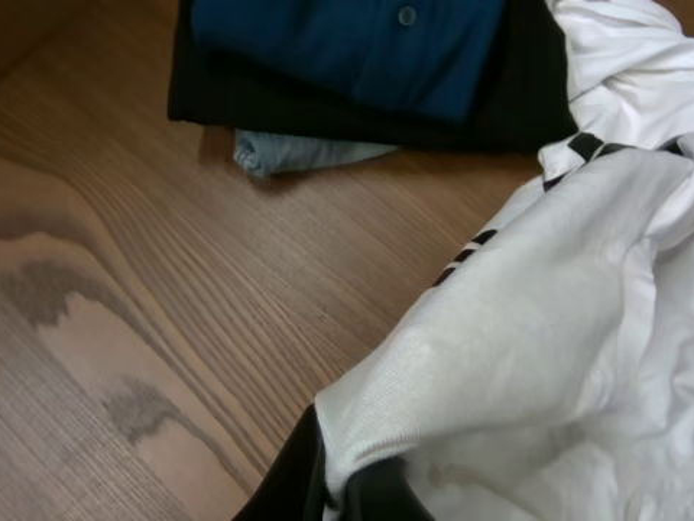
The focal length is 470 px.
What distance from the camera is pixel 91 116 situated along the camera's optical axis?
0.413 meters

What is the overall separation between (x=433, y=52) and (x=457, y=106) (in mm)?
40

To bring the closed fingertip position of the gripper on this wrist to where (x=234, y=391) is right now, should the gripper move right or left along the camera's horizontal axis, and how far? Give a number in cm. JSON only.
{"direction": "left", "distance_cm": 8.2}

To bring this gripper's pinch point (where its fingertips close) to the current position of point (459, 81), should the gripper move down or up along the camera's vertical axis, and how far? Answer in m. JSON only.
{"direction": "up", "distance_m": 0.153}

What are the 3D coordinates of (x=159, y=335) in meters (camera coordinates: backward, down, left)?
(-0.363, 0.058, 0.146)

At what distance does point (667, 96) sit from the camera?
36.5cm

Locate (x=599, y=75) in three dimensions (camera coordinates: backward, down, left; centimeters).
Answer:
(-37.4, -14.7, -20.1)

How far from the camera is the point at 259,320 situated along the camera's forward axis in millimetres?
361

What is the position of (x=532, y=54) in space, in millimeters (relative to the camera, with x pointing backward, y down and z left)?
(-333, -146, -131)

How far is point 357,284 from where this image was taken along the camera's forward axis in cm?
36.3

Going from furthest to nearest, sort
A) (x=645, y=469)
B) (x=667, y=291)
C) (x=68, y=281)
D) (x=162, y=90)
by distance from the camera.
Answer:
(x=162, y=90) → (x=68, y=281) → (x=667, y=291) → (x=645, y=469)

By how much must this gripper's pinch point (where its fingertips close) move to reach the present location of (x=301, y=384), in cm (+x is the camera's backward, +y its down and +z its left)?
(-25.2, 5.8, 3.2)

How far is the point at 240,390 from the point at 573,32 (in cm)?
38.7

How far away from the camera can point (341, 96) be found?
330mm

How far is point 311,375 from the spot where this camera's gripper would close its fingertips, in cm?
26.0

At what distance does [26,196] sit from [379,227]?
305 mm

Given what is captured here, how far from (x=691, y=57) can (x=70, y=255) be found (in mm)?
518

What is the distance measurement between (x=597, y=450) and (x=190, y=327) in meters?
0.304

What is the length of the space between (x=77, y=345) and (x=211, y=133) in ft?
0.668

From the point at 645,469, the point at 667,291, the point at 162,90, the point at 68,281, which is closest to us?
the point at 645,469

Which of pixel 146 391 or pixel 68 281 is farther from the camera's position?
pixel 68 281

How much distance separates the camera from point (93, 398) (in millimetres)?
355

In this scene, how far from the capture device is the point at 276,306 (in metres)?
0.363

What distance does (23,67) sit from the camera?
1.410 feet

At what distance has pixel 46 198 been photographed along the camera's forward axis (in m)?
0.396

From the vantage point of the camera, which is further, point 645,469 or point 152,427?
point 152,427
